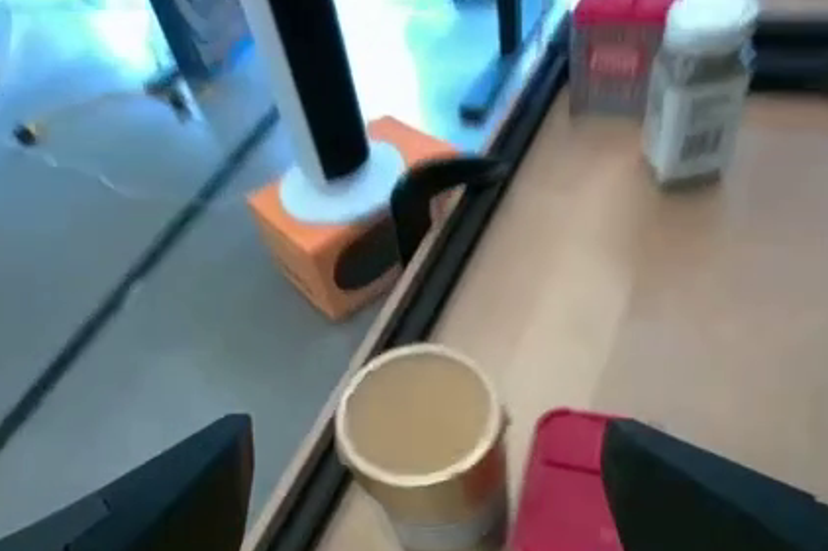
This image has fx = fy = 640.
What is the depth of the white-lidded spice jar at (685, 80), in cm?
35.4
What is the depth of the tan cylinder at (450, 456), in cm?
21.9
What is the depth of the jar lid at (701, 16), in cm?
32.8
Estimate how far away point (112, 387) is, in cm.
164.4
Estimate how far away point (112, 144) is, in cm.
242.0
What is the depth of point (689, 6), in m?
0.35
